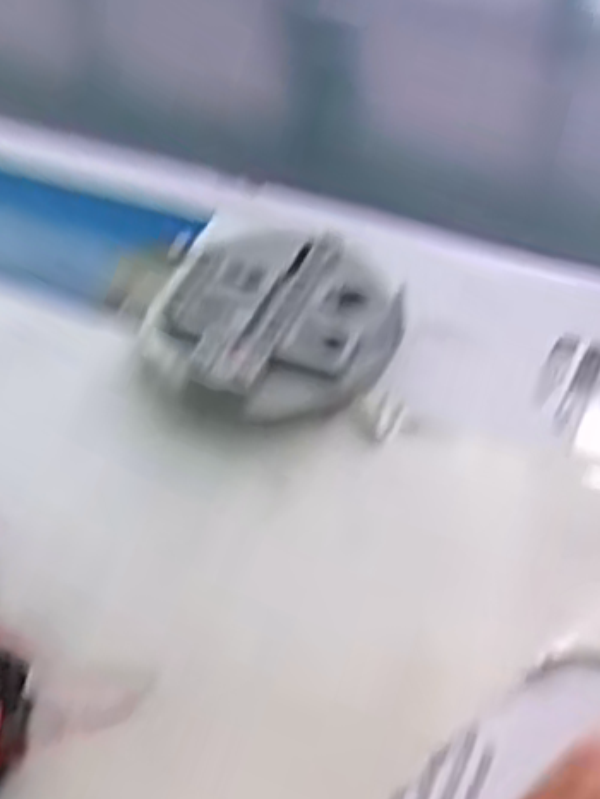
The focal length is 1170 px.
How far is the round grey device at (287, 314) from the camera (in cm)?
48.9
